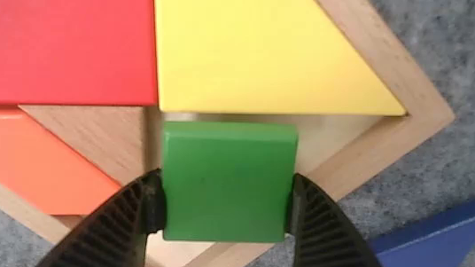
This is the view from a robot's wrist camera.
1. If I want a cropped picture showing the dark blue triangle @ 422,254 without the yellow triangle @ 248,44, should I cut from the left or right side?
left
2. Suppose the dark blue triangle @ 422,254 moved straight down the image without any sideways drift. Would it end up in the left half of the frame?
no
